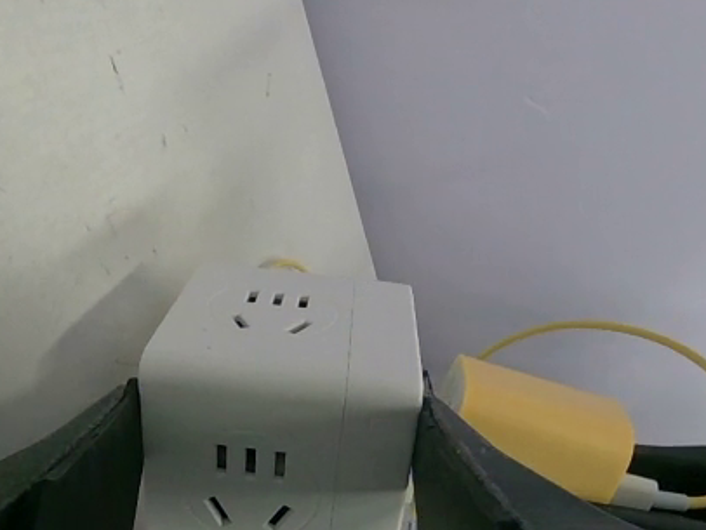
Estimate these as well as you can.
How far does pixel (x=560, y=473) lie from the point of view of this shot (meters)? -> 0.173 metres
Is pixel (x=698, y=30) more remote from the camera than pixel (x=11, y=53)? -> Yes
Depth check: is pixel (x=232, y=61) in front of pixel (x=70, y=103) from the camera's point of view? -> No
